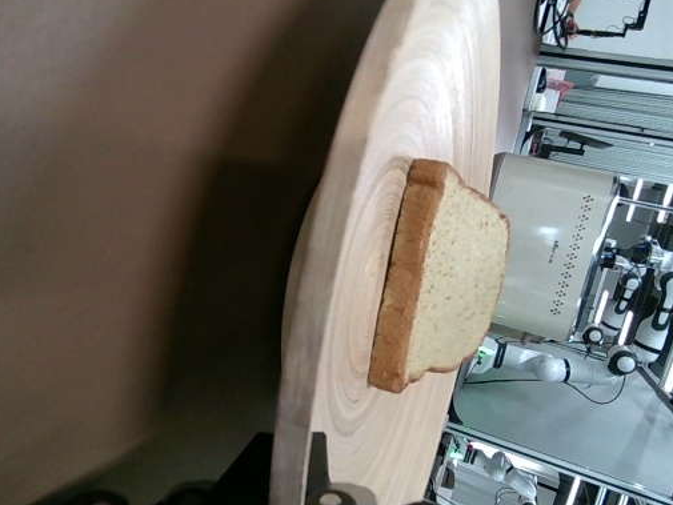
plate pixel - <447, 101>
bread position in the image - <440, 276>
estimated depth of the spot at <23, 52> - 7.4 centimetres
